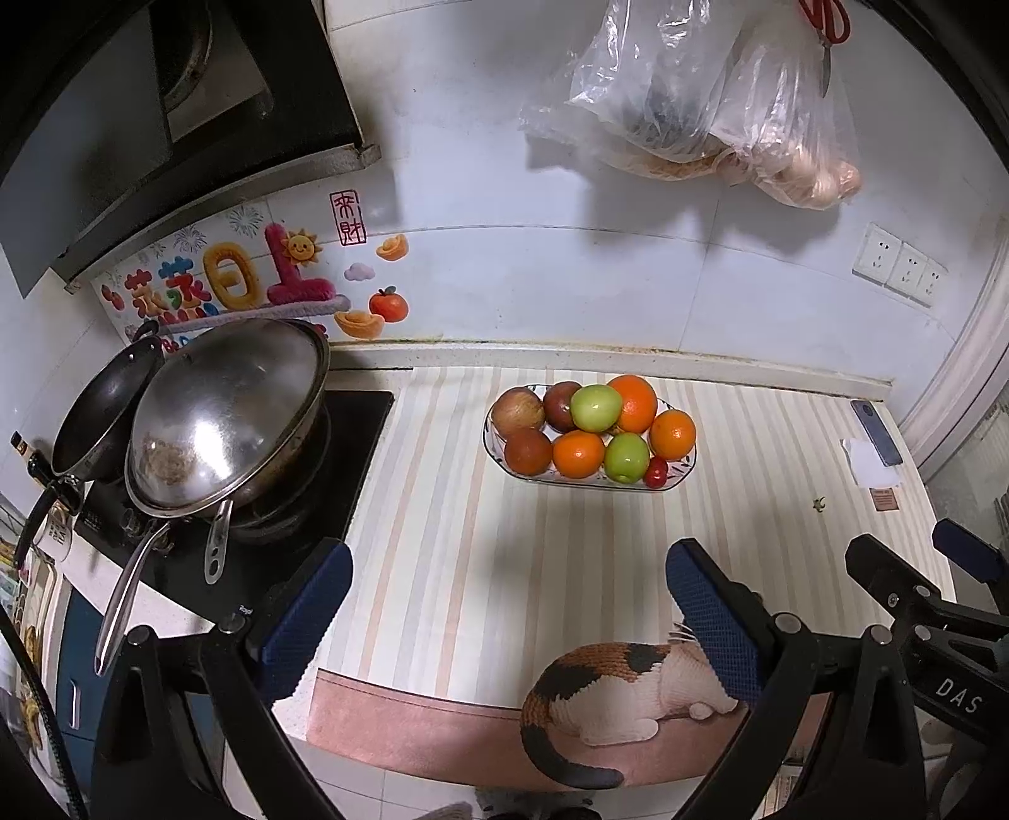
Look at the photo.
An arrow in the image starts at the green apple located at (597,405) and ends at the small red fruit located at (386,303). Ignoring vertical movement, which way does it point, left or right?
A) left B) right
A
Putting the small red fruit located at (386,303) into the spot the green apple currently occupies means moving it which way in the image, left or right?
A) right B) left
A
